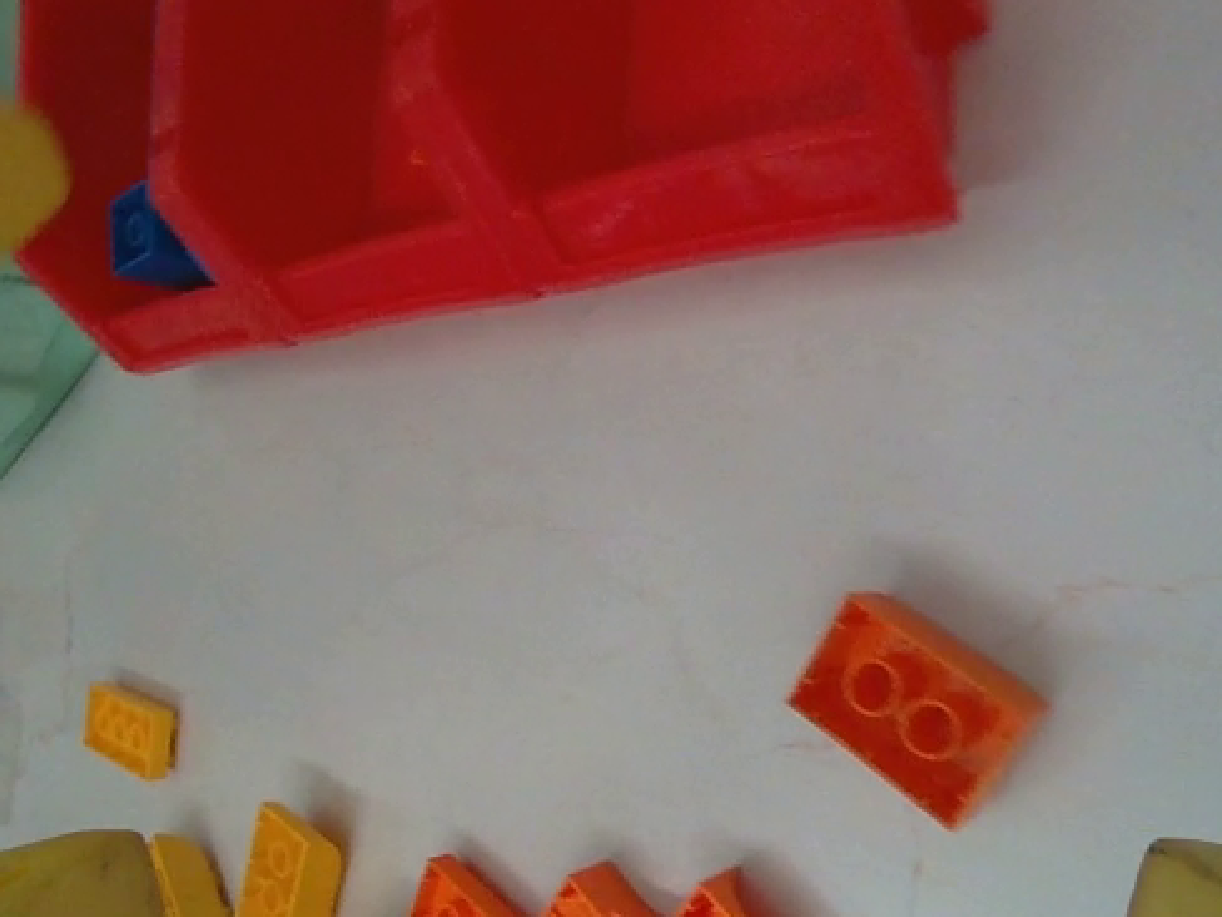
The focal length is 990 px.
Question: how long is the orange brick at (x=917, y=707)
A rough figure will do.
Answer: 49 millimeters

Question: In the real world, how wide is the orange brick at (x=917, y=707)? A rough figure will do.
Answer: 35 millimeters

